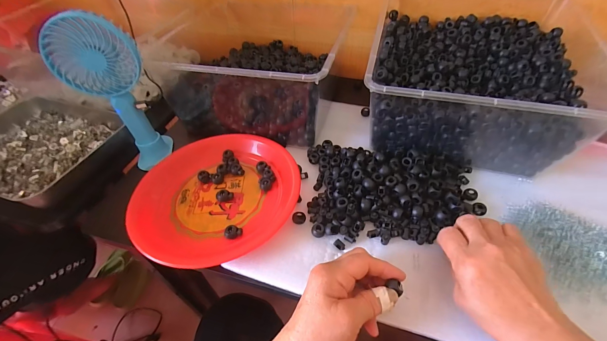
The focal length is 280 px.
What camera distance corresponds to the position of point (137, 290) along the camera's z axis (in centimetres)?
101.7

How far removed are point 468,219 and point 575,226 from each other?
0.152 metres

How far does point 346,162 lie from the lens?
1.344ft

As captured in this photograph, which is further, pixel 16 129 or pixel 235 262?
pixel 16 129

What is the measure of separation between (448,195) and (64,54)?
521 millimetres

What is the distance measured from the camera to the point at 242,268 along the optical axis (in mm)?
328

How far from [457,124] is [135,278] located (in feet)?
3.822

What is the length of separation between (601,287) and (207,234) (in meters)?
0.451

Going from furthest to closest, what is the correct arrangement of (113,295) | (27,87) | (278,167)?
(113,295) > (27,87) > (278,167)

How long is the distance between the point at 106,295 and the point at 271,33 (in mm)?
1055

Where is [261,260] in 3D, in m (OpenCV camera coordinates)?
(-0.050, 0.108, 0.333)

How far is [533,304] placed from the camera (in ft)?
0.769

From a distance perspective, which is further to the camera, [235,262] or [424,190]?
[424,190]

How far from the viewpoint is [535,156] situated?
375 millimetres

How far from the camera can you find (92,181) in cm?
44.1

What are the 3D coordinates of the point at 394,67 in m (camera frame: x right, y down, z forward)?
(0.141, -0.159, 0.430)

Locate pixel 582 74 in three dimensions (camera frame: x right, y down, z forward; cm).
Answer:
(53.0, -18.2, 52.6)

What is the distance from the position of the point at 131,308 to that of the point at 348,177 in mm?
1022

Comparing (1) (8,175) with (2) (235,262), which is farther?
(1) (8,175)

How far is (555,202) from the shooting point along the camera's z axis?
1.224 ft

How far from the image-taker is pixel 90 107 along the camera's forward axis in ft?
1.776

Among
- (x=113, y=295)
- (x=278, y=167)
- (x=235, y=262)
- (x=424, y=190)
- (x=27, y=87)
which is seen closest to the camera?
(x=235, y=262)

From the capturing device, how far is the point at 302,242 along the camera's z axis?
349 millimetres
